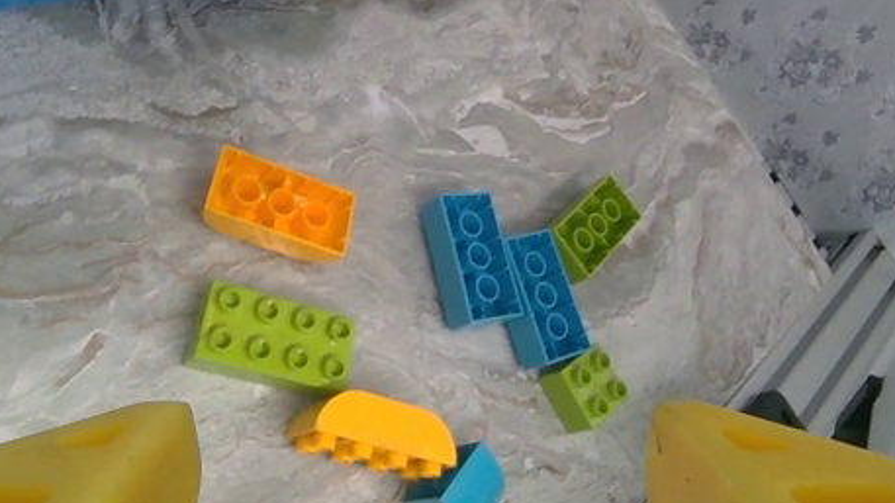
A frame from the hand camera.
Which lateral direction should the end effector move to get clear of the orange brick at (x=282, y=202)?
Right.
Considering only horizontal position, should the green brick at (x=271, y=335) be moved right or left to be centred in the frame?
Right.
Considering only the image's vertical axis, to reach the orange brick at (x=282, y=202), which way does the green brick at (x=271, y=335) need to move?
Up.
